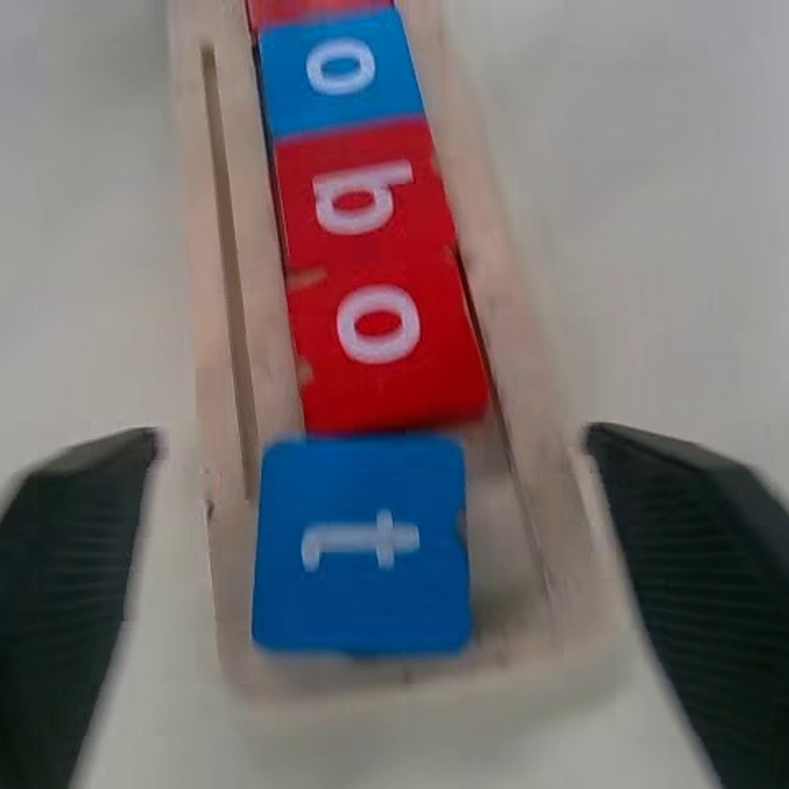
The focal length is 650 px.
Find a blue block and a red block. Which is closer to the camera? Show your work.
Blue block: at (362, 567), depth: about 9.2 cm
Red block: at (362, 193), depth: about 11.9 cm
Compare the depths: 9.2 < 11.9
Closer to the camera: blue block
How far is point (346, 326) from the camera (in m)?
0.11
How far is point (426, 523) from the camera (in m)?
0.09
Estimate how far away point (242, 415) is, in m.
0.11
